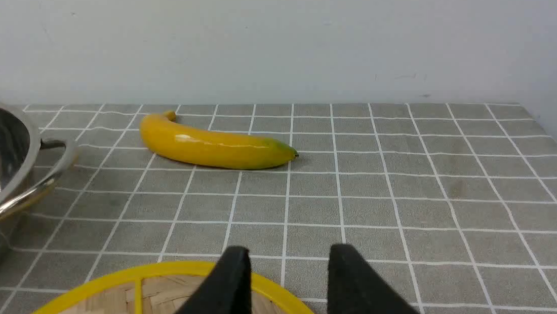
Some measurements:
What is the true 3D distance from the point at (178, 4) to the point at (86, 160)? -> around 20.5 cm
Which one is deeper in the image, the point at (46, 277) or the point at (340, 1)? -> the point at (340, 1)
I'm trying to figure out if the point at (412, 162) or the point at (467, 64) is closer to the camera. Which? -> the point at (412, 162)
What is the direct line distance between the point at (298, 111) and the point at (46, 277)? -> around 33.7 cm
Looking at this photo, what's the depth of the point at (178, 4)? -> around 53.1 cm
So how far away from us is the point at (86, 160) in this picture? -> around 48.0 cm
What depth does the camera see the point at (298, 111) at? -> around 57.3 cm
